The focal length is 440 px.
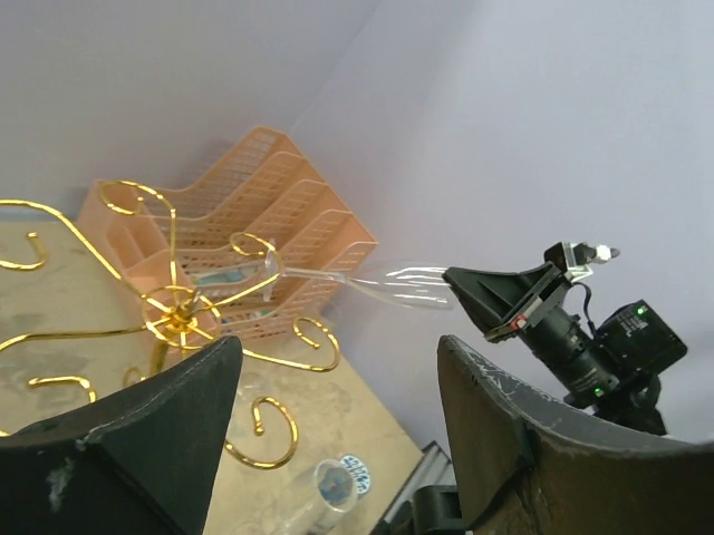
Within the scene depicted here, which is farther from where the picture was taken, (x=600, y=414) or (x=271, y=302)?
(x=271, y=302)

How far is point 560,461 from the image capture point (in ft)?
0.20

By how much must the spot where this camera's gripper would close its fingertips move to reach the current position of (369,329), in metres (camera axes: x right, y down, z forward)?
(0.024, 0.106, 0.835)

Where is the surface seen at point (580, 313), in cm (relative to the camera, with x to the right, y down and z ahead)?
(37.1, 7.2, 73.4)

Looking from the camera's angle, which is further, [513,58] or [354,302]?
[354,302]

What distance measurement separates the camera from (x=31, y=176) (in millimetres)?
662

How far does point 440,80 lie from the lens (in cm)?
85.6

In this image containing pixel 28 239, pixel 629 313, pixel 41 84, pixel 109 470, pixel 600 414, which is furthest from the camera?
pixel 28 239

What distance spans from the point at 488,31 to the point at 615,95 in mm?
257

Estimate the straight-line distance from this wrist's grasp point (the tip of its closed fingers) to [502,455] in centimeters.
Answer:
7.4

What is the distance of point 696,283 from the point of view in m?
0.72

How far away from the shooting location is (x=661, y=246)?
0.73 meters

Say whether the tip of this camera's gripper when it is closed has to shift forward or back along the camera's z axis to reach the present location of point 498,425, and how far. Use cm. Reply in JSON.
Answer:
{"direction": "back", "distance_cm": 6.2}

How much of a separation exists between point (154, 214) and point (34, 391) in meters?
0.40

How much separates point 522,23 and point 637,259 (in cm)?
46.8

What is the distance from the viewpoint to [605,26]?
72.6 cm

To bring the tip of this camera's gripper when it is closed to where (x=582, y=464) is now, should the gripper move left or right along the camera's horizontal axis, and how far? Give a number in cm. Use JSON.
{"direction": "right", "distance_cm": 3.6}

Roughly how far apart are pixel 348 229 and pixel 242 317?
266 millimetres

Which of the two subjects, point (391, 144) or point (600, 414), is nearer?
point (600, 414)

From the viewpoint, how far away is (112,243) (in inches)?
27.48

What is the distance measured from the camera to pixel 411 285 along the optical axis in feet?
1.57

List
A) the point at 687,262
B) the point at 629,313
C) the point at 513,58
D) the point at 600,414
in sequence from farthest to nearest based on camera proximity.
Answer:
the point at 513,58 > the point at 687,262 > the point at 600,414 > the point at 629,313

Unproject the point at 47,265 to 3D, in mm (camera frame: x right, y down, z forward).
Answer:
(-469, -8, 638)

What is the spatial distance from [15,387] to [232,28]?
60.5 cm

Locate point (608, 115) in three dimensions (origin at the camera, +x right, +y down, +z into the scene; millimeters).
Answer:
(425, -270, 742)

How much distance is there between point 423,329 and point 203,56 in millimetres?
654

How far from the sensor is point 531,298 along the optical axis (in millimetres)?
452
